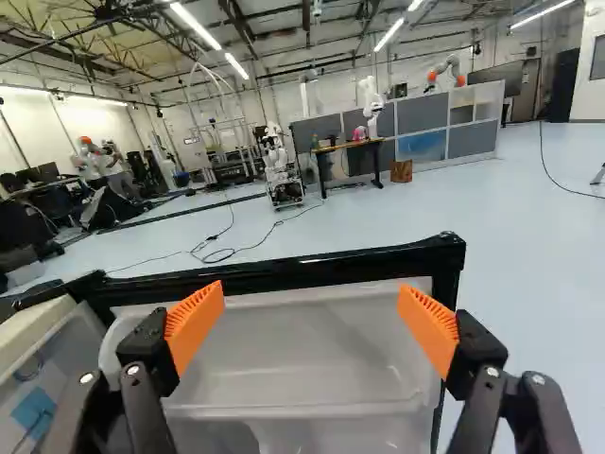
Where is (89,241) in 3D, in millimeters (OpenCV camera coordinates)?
(-3691, 81, 3667)

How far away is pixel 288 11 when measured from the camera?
5.65 m

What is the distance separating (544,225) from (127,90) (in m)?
9.93

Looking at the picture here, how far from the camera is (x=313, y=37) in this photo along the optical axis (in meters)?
6.53

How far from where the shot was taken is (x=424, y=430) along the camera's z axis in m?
0.29

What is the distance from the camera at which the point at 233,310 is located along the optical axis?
0.919 feet

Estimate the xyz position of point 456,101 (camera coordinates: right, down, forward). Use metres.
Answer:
(2.279, -2.139, 3.528)

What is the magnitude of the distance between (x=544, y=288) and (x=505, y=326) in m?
0.43

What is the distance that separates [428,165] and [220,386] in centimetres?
444.5

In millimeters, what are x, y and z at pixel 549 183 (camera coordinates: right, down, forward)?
(2738, -620, 2533)

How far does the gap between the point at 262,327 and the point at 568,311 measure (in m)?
1.57

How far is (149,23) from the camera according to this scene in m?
4.77

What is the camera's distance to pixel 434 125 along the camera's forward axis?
11.990 feet

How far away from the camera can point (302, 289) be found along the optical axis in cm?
26.7

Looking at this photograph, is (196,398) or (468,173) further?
(468,173)

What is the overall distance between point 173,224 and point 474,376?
170.68 inches

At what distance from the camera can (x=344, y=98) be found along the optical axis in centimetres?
709.5

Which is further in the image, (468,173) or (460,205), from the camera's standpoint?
(468,173)

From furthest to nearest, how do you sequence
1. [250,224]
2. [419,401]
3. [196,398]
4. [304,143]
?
[304,143] → [250,224] → [196,398] → [419,401]

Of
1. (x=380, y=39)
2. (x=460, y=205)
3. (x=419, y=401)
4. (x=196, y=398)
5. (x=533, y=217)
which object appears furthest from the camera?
(x=380, y=39)

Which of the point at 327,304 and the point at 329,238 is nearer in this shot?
the point at 327,304

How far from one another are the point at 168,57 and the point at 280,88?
3.19 meters

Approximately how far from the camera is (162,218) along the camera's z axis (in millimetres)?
4270
